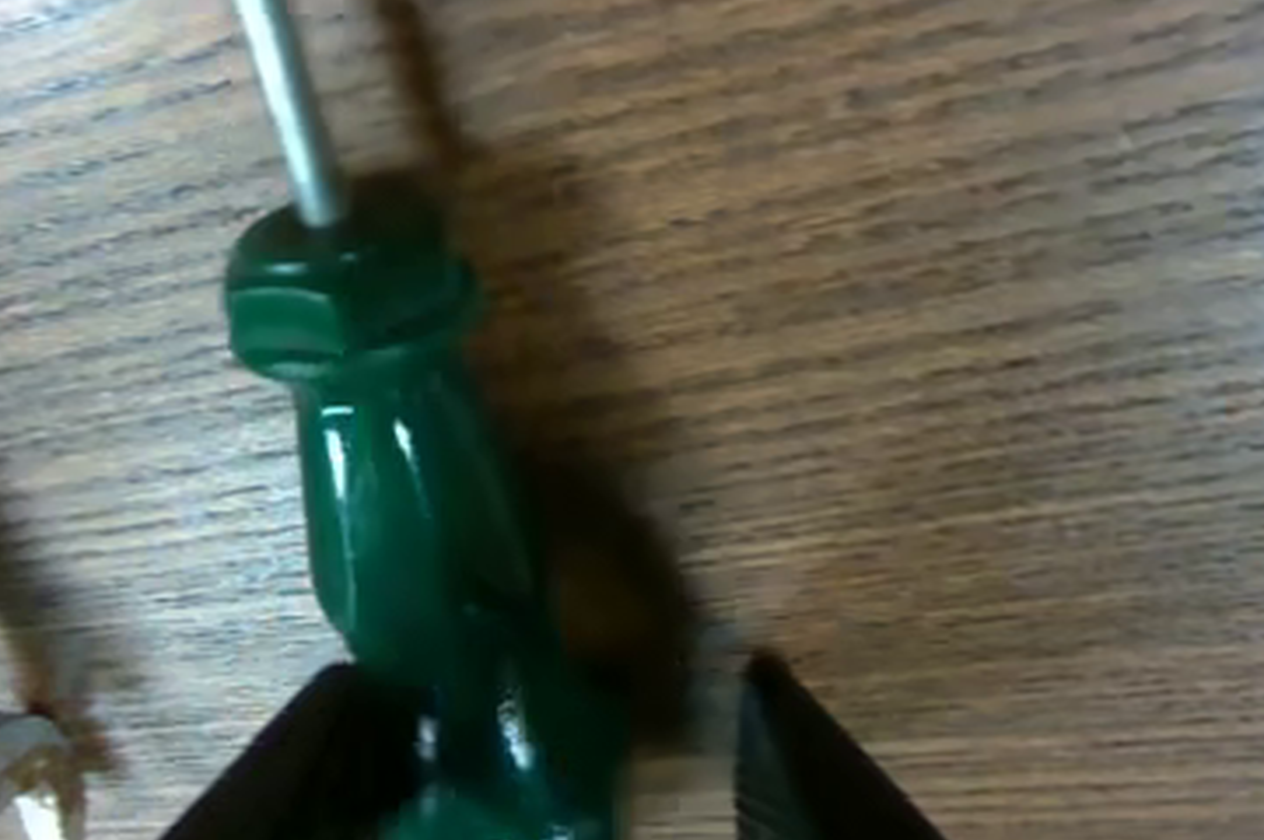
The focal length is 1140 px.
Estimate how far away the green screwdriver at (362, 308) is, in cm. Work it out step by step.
Physical size ~ 1.6 cm
Endpoints: (233, 348), (470, 276)
Size in pixels = sqrt((470 - 233)**2 + (348 - 276)**2) = 248 px
Depth = focal length * physical size / size in pixels = 1140 * 1.6 / 248 = 7.4 cm
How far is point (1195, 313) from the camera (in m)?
0.074
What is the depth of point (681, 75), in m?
0.071
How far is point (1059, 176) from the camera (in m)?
0.071
